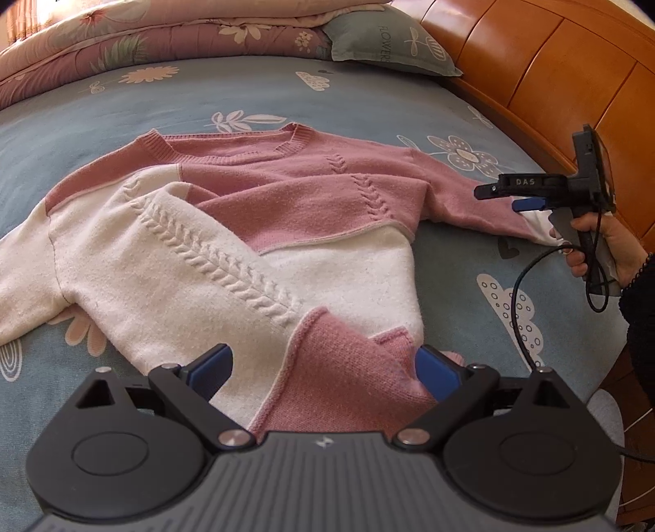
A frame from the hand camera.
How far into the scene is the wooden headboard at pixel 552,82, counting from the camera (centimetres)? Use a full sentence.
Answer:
Seen from the camera, the wooden headboard at pixel 552,82 lies at a depth of 51.1 centimetres.
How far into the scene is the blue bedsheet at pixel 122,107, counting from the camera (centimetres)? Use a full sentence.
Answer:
Seen from the camera, the blue bedsheet at pixel 122,107 lies at a depth of 40.2 centimetres.
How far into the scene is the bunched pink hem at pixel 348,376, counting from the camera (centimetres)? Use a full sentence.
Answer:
Seen from the camera, the bunched pink hem at pixel 348,376 lies at a depth of 15.0 centimetres.
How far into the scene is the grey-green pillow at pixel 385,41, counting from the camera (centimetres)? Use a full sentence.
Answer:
Seen from the camera, the grey-green pillow at pixel 385,41 lies at a depth of 66.4 centimetres.
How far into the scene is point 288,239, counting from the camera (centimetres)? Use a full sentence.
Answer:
Seen from the camera, point 288,239 lies at a depth of 24.5 centimetres.
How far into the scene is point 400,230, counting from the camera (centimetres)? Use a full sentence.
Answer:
Seen from the camera, point 400,230 lies at a depth of 25.6 centimetres.
